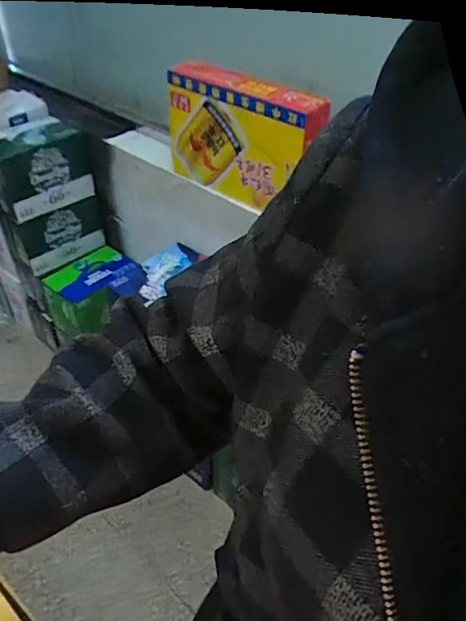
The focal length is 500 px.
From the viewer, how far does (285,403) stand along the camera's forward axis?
0.926ft

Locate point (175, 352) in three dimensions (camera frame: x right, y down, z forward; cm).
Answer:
(-4.0, 3.0, 34.8)

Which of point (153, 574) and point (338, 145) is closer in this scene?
point (338, 145)

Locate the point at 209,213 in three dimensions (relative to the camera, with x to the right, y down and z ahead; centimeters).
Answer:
(-7.4, -30.1, 154.4)

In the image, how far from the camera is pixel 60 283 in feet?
5.393

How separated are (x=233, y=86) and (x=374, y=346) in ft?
3.405

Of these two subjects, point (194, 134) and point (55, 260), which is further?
point (55, 260)

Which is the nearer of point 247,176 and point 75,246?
point 247,176

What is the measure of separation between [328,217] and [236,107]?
0.928 metres

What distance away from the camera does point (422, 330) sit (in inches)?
7.20

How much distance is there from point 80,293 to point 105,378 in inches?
51.88

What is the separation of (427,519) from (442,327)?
0.069m

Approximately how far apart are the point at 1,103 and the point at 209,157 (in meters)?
1.085

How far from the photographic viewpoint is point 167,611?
1.287 m

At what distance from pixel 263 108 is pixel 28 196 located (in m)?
0.855

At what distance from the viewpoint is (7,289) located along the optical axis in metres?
2.056

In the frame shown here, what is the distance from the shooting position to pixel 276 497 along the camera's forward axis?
236 millimetres

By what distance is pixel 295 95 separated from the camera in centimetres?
104.4

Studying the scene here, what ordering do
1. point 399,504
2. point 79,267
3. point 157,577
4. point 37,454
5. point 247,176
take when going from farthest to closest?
point 79,267, point 157,577, point 247,176, point 37,454, point 399,504

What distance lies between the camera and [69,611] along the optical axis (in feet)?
4.069

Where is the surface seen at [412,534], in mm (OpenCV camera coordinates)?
(65, 81, 179)

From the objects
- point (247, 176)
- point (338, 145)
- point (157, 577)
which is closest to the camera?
point (338, 145)

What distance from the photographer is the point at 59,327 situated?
1701 millimetres
